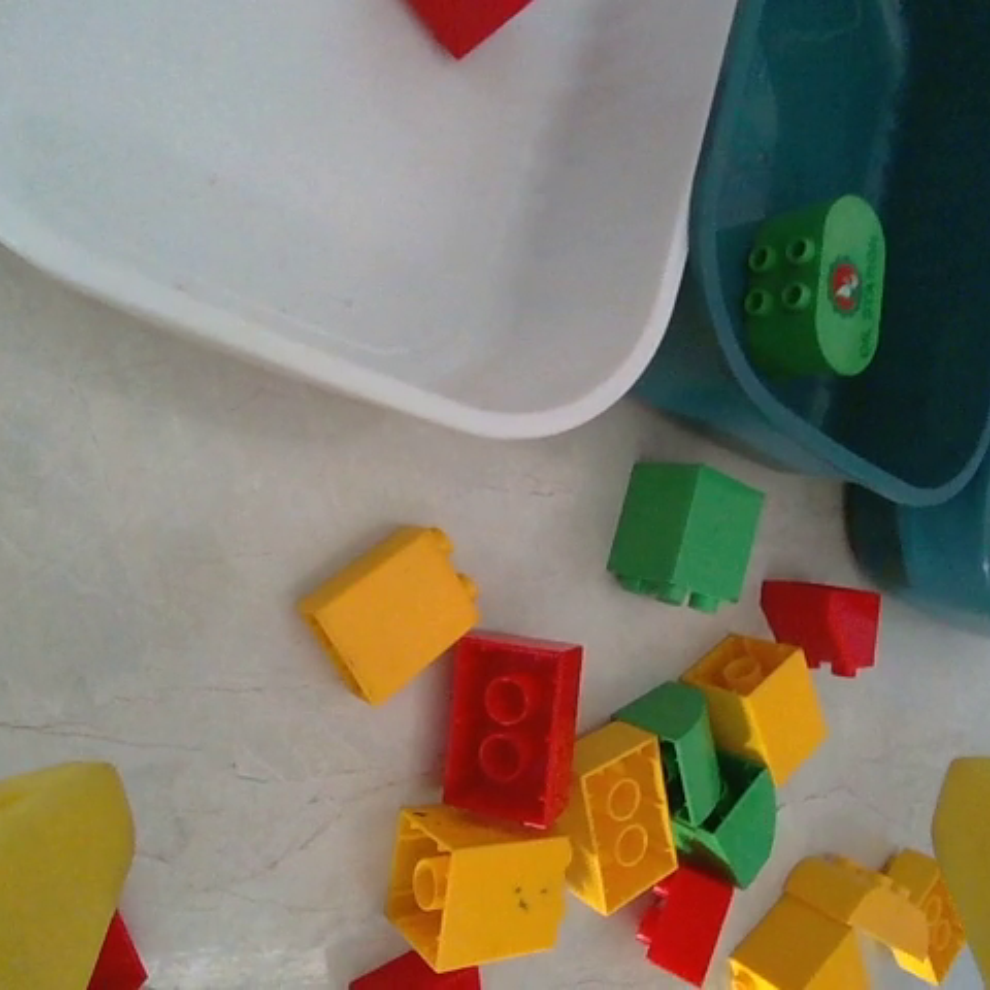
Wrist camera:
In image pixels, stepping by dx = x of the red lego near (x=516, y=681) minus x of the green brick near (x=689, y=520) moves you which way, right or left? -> left
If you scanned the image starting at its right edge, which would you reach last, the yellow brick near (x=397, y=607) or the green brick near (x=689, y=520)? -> the yellow brick
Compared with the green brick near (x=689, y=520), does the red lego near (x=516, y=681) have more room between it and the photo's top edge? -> yes
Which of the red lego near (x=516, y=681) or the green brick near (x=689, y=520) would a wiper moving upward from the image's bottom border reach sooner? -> the red lego
